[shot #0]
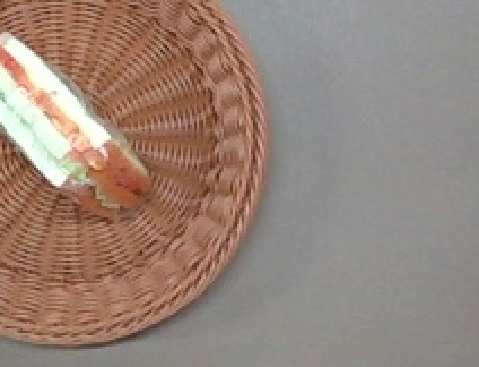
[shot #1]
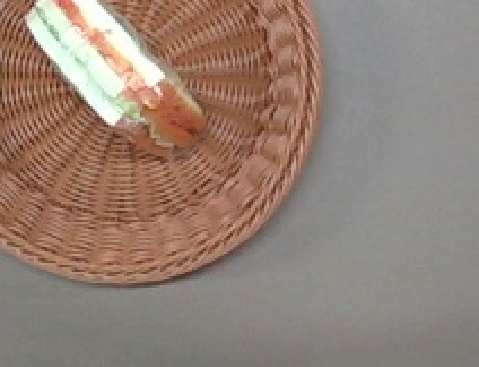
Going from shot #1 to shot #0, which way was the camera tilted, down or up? Up.
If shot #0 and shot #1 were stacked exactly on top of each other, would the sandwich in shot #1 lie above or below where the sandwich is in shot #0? Above.
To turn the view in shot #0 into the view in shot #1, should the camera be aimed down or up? Down.
